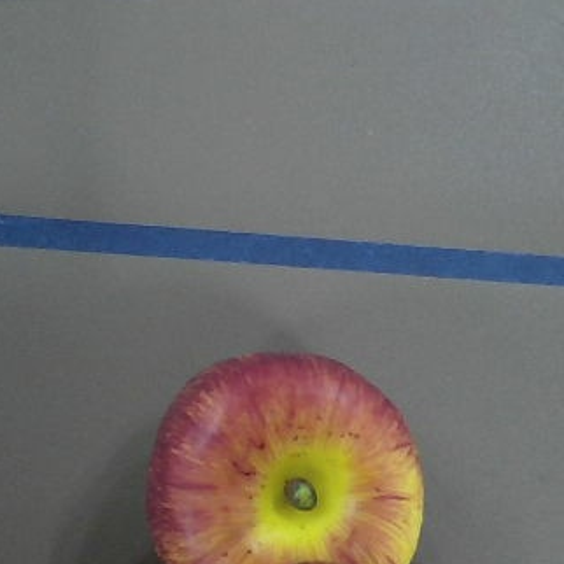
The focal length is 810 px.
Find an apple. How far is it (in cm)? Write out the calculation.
Position in the image: (282, 465)
Edges: (148, 489), (417, 454)
Size in pixels = √((417 - 148)² + (489 - 454)²) = 271 px
Actual size ≈ 6.6 cm
Distance = focal length × actual size / size in pixels = 810 × 6.6 / 271 = 19.7 cm
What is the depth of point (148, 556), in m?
0.241
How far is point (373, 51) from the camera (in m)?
0.267
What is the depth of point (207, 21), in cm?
26.2
